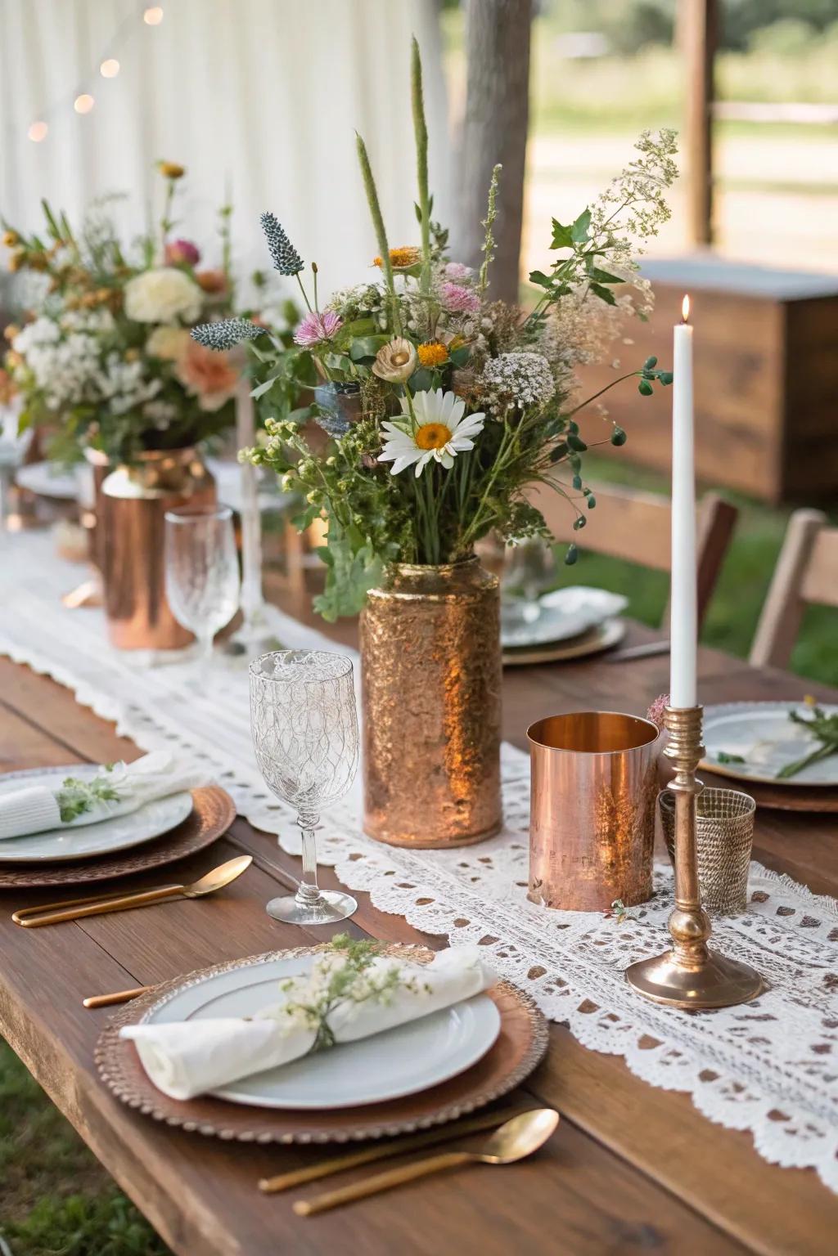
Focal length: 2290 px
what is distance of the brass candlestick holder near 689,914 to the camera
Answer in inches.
65.2 inches
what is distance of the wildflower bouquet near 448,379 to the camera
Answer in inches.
73.5 inches
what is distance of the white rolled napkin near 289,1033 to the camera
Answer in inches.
60.0 inches
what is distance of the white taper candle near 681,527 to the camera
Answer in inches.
62.6 inches
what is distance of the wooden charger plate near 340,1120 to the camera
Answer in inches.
58.5 inches
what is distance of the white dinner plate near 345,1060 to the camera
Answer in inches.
60.7 inches
